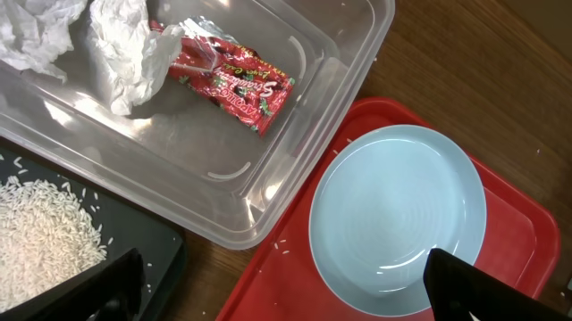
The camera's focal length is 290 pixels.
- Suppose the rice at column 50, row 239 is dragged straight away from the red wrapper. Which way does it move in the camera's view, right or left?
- left
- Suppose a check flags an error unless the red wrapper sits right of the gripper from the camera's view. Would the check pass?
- no
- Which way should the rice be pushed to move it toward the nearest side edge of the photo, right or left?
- left
